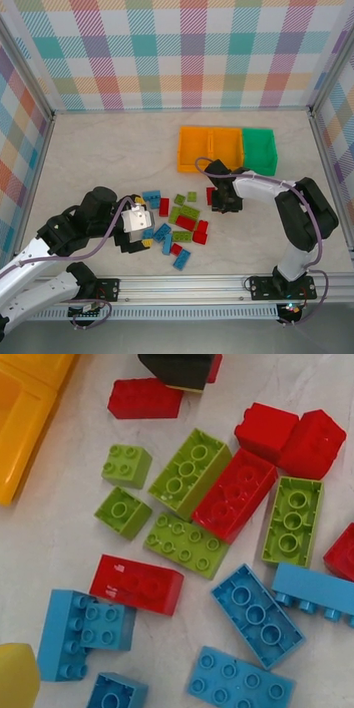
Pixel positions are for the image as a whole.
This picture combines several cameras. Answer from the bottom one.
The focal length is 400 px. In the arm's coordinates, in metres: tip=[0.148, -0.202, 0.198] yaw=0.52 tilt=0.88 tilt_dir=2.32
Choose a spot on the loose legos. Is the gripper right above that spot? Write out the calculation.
Loose legos: pixel (231, 501)
Where the gripper would land: (307, 673)
Error right in the image: about -0.040 m
Error up in the image: about 0.115 m
Image right, in the arm's axes = (cos(yaw), sin(yaw)) = (cos(0.52), sin(0.52)) = (0.868, 0.497)
Image up, in the arm's axes = (-sin(yaw), cos(yaw)) = (-0.497, 0.868)
Move = error right * image right + error up * image up = -0.040 * (0.868, 0.497) + 0.115 * (-0.497, 0.868) = (-0.092, 0.080) m
Target = tip + move = (0.148, -0.202) + (-0.092, 0.080) = (0.056, -0.122) m
Distance to move = sqrt((-0.092)^2 + 0.080^2) = 0.122 m
Lined up (within 0.02 m)? 0.122 >= 0.02, so no
